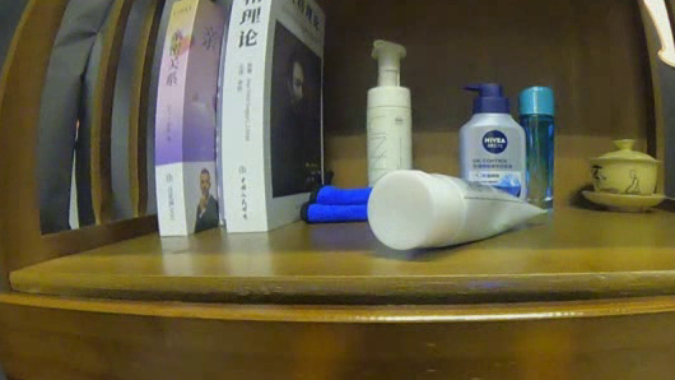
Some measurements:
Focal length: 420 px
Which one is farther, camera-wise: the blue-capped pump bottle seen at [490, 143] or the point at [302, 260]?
The blue-capped pump bottle seen at [490, 143]
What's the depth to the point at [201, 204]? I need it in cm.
32.5 cm
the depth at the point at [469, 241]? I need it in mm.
192 mm
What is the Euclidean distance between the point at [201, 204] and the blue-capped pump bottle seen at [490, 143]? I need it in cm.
24.9 cm
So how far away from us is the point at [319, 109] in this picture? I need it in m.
0.434 m
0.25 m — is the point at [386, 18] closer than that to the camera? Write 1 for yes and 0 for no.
0
